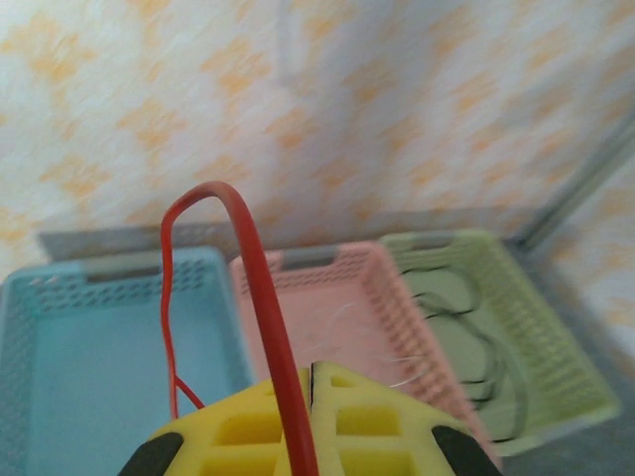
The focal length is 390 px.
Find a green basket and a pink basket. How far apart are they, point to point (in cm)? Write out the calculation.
Green basket: pixel (554, 392), depth ≈ 53.0 cm
Pink basket: pixel (349, 311), depth ≈ 55.0 cm
Difference in the image plane ≈ 29.9 cm
Depth difference = 55.0 − 53.0 = 2.0 cm
Total distance = √(difference in the image plane² + depth difference²) = √(29.9² + 2.0²) = 30.0 cm
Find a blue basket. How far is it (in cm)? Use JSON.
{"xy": [84, 369], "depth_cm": 41.2}
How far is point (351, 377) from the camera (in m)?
0.08
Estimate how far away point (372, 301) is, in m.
0.56
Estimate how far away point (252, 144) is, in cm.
42.1
